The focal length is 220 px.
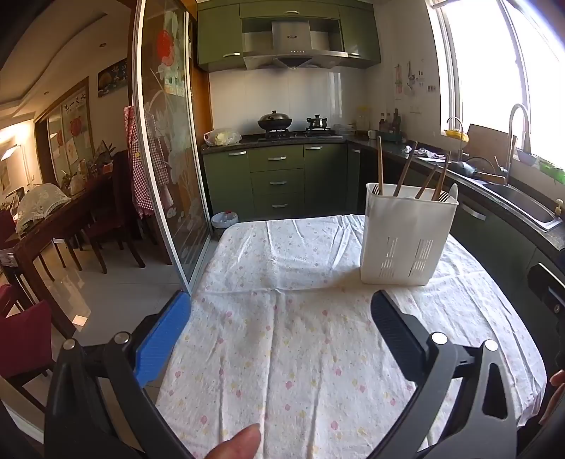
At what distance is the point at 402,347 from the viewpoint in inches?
2.59

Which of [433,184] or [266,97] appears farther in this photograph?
[266,97]

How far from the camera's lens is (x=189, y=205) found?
4.858ft

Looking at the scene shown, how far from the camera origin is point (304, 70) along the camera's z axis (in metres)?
1.843

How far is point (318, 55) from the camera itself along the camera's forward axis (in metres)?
1.441

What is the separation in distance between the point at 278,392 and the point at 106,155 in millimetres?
2743

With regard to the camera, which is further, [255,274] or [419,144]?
[419,144]

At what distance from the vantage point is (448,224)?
25.1 cm

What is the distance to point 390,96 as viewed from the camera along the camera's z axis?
5.274 ft

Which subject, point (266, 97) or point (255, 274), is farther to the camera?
point (266, 97)

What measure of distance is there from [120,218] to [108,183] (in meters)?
0.483

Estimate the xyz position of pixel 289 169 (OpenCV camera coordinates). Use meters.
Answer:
(0.077, -0.546, 1.842)

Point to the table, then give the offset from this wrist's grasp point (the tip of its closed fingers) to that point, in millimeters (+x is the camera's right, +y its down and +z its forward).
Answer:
[300,353], offset (26, 119, 113)

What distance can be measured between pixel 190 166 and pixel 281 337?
1582 millimetres

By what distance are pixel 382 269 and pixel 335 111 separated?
2.301 meters

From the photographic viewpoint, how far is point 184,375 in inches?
8.35

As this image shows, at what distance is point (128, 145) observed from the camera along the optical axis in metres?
1.051

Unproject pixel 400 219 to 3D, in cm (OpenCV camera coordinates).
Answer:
(16.9, -1.8, 27.1)
